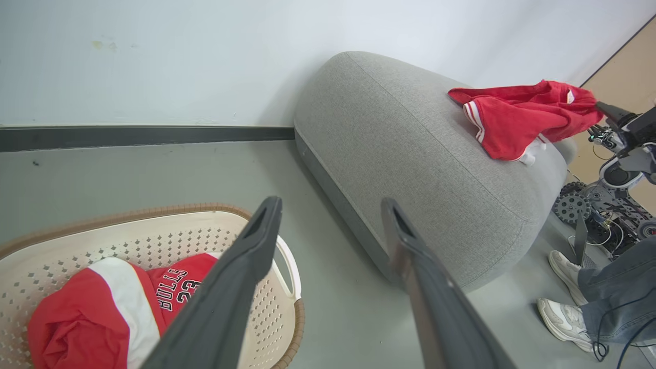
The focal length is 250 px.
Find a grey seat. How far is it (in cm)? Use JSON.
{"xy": [388, 144], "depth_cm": 45.1}
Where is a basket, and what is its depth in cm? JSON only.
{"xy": [151, 237], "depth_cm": 31.3}
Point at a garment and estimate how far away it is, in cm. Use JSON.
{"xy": [518, 111], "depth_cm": 39.4}
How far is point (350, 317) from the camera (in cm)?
49.4
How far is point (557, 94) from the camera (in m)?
0.42
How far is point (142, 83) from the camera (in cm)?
43.1
